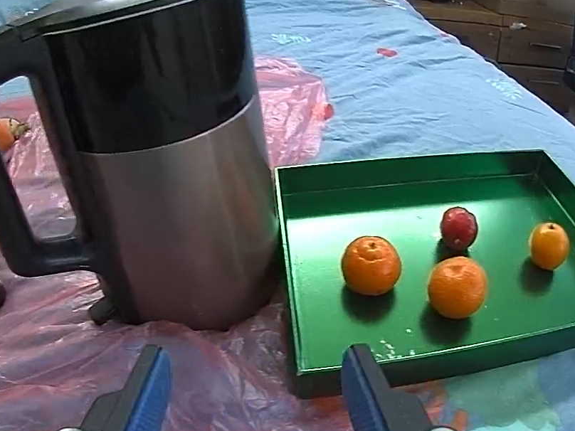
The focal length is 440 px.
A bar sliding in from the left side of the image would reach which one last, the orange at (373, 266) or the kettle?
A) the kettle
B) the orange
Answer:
B
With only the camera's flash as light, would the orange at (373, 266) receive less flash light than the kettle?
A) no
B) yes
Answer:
B
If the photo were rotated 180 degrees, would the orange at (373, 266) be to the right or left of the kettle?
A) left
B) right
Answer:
A
